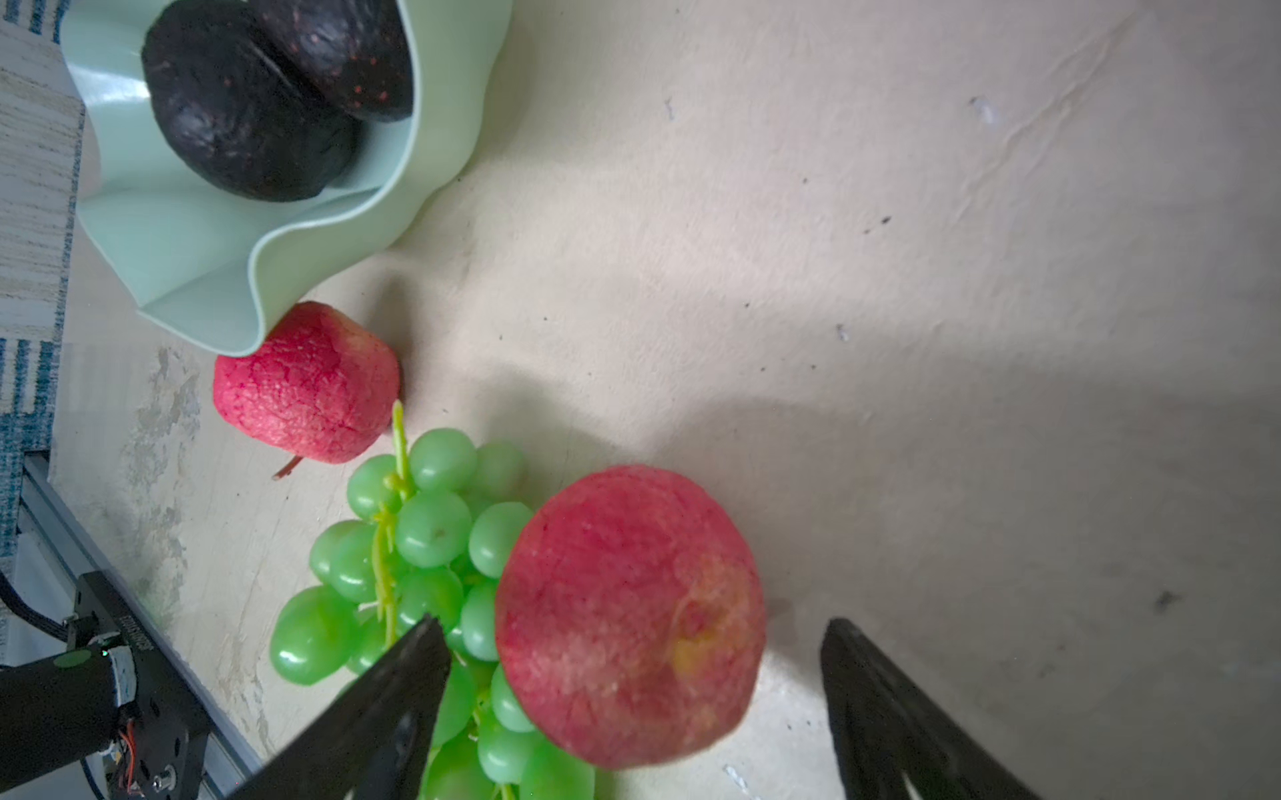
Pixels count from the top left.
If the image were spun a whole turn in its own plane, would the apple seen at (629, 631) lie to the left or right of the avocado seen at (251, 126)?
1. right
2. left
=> 1.
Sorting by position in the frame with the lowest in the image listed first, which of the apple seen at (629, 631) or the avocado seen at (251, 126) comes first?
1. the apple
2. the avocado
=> 1.
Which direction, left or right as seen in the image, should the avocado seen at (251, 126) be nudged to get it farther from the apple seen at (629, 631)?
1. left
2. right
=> 1.
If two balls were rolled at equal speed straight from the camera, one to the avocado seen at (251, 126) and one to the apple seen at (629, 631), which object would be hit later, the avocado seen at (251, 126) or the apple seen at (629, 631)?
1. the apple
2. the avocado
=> 2.
